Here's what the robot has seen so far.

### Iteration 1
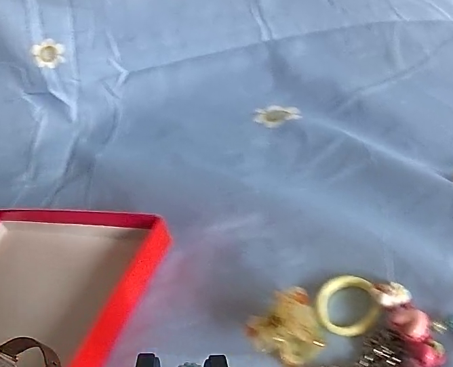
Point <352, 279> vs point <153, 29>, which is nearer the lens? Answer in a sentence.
Between point <153, 29> and point <352, 279>, the nearer to the camera turns out to be point <352, 279>.

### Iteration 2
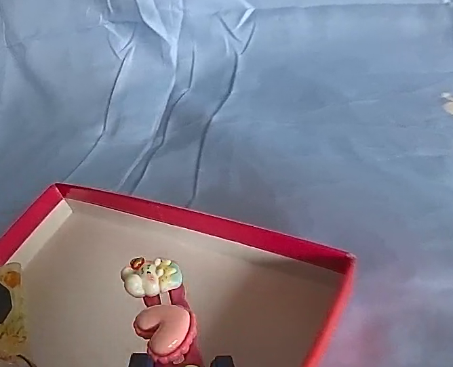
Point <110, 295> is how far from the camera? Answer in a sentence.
The camera depth at point <110, 295> is 227 millimetres.
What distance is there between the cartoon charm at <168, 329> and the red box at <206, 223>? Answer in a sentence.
A string stretched from the cartoon charm at <168, 329> to the red box at <206, 223> would measure 108 millimetres.
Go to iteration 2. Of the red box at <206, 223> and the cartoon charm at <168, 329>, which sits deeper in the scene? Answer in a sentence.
Between the red box at <206, 223> and the cartoon charm at <168, 329>, the greater distance from the camera belongs to the red box.
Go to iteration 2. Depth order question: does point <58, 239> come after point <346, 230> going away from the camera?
Yes.

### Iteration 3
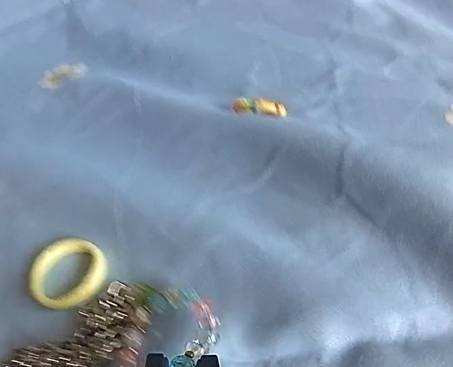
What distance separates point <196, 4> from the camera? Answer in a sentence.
In camera coordinates, point <196, 4> has a depth of 372 millimetres.
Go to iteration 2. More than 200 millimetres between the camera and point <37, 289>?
Yes.
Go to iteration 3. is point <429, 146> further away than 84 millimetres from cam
Yes.
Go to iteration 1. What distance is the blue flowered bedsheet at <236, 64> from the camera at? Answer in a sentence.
Measured from the camera, the blue flowered bedsheet at <236, 64> is 481 millimetres away.
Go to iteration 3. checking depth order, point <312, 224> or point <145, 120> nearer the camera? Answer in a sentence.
Comparing point <312, 224> with point <145, 120>, the nearer to the camera is point <312, 224>.
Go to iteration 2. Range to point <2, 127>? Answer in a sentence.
Looking through the camera, point <2, 127> is about 475 millimetres away.
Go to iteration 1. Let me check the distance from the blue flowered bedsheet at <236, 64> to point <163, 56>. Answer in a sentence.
The distance from the blue flowered bedsheet at <236, 64> to point <163, 56> is 97 millimetres.
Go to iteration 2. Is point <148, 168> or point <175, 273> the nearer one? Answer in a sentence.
Point <148, 168> and point <175, 273> differ in depth, and the closer of them is point <175, 273>.
